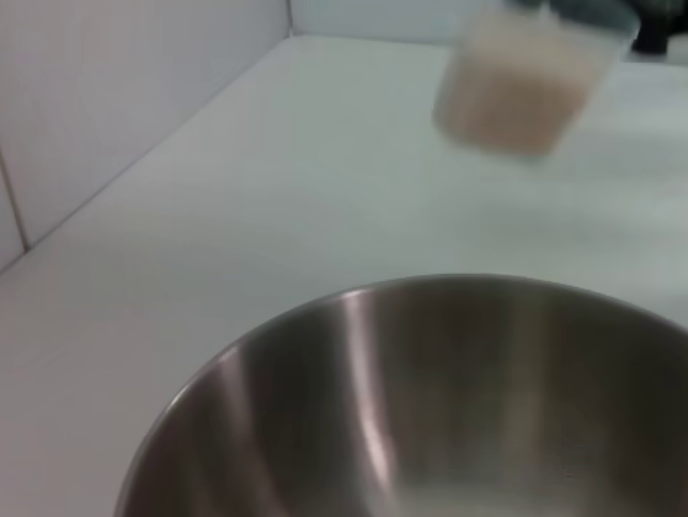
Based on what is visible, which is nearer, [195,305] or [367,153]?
[195,305]

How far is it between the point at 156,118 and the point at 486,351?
38.1 centimetres

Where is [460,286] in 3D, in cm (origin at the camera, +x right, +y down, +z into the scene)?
(4.9, 1.2, 36.9)

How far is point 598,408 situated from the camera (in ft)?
1.182

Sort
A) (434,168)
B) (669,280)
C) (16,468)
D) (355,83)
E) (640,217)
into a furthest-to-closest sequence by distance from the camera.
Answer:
1. (355,83)
2. (434,168)
3. (640,217)
4. (669,280)
5. (16,468)

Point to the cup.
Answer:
[521, 85]

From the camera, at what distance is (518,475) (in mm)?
375

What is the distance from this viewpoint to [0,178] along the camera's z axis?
52.5 cm

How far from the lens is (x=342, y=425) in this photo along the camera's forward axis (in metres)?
0.368

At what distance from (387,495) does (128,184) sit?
338 mm

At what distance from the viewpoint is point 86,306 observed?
0.510 metres

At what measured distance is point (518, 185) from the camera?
1.958ft

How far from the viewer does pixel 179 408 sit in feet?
1.013

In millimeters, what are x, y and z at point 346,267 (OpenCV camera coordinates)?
(2, 5, 528)

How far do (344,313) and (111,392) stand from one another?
15.1cm

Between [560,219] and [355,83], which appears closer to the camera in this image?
[560,219]

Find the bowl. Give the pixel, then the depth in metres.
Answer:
(504, 446), 0.377 metres

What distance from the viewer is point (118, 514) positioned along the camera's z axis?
268mm

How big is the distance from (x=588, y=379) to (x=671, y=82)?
1.454 feet
